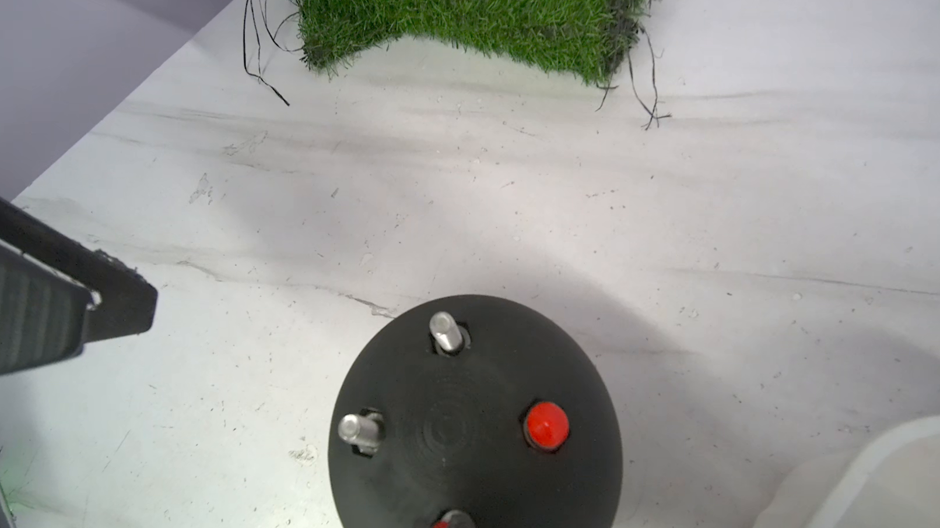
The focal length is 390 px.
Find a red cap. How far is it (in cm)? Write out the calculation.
Location: (545, 421)
Opposite edges: (528, 411), (564, 440)
Span in the image = sqrt((564 - 528)^2 + (440 - 411)^2) = 46 px
Actual span ≈ 1.2 cm
Distance = focal length * actual span / span in the image = 390 * 1.2 / 46 = 10.2 cm
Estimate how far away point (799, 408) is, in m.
0.20
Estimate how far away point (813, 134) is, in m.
0.25
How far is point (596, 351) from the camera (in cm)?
23.2
